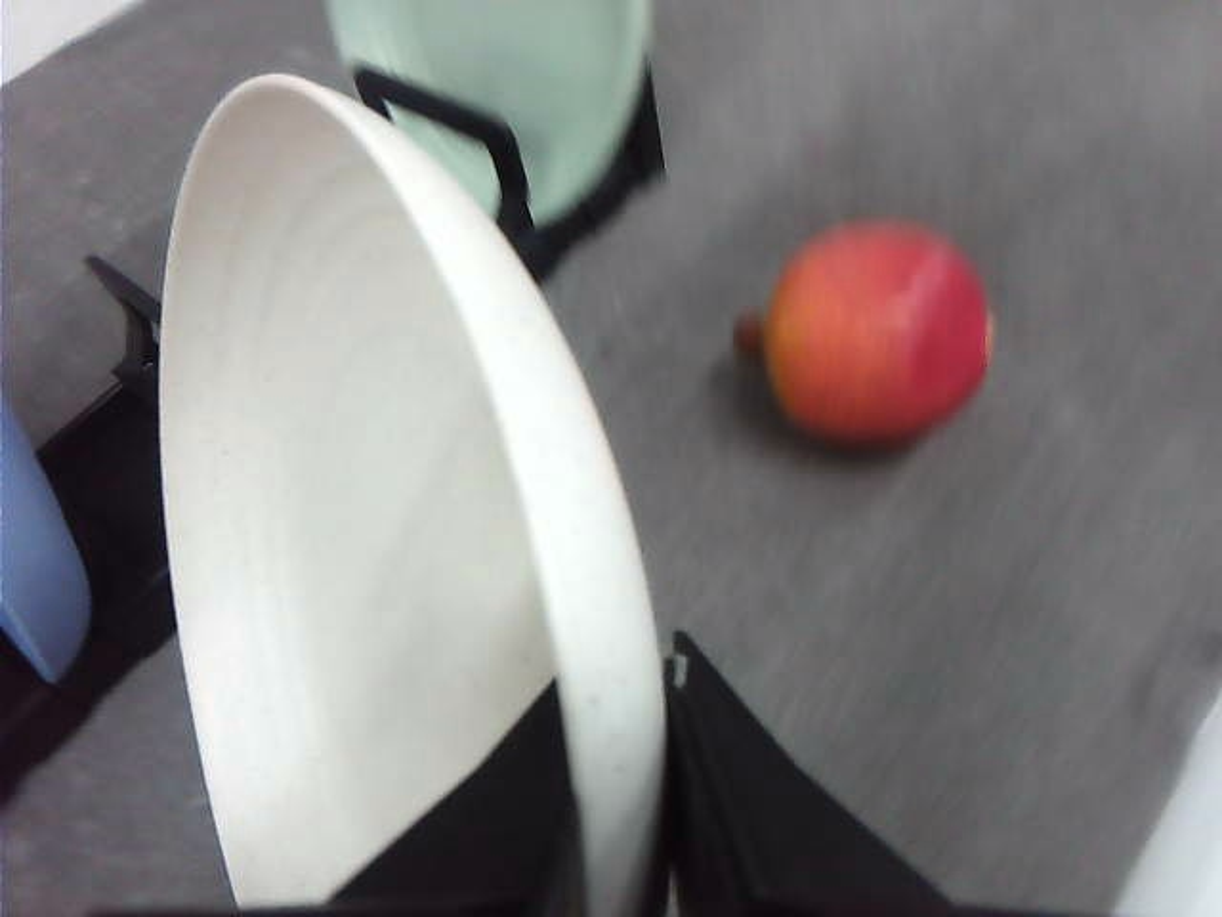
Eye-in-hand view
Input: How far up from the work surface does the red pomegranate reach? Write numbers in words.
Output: Seventy millimetres
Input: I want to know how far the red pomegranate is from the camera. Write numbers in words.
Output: Two hundred ninety millimetres
